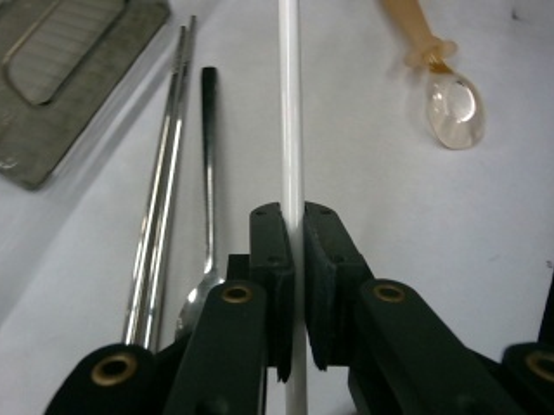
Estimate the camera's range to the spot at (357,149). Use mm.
195
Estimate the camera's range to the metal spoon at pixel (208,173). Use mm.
194
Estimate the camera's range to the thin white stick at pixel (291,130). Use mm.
97
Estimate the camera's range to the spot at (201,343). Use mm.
58
